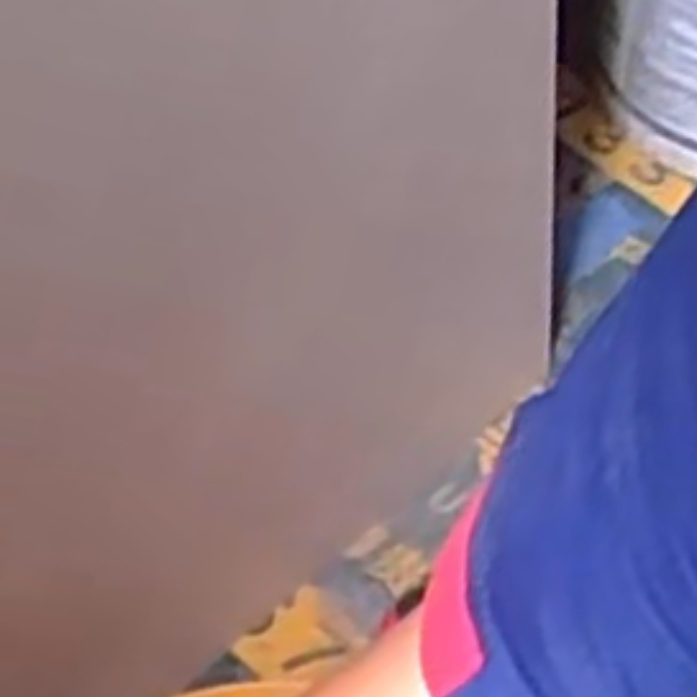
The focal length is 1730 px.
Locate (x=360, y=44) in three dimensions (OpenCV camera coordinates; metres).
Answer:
(0.007, -0.182, 1.028)

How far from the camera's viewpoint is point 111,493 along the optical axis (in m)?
1.086

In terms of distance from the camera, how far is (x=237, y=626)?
3.789 feet

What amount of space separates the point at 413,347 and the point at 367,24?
0.823 feet

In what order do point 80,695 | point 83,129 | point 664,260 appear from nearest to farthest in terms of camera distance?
1. point 664,260
2. point 83,129
3. point 80,695

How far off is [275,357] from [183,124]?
0.639 feet

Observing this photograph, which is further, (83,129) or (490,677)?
(83,129)

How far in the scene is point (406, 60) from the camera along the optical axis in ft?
3.432

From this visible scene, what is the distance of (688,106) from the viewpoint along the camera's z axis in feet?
4.346

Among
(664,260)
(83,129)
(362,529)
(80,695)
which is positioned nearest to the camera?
(664,260)

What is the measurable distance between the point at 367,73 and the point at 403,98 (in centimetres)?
3.3

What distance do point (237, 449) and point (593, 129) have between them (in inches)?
17.82

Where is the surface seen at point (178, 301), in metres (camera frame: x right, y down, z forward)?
(-0.104, -0.029, 1.065)

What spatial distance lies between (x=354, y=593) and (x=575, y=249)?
0.363 m

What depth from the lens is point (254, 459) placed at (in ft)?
3.744

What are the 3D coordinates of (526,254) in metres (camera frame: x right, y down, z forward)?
(0.122, -0.064, 1.179)

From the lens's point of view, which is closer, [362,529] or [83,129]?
[83,129]

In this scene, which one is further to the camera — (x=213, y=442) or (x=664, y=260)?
(x=213, y=442)

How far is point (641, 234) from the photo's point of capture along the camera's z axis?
1345 millimetres

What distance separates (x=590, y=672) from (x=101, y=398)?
0.754 meters

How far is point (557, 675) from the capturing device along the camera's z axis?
337mm

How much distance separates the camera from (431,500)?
45.20 inches

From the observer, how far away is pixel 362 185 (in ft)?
3.596
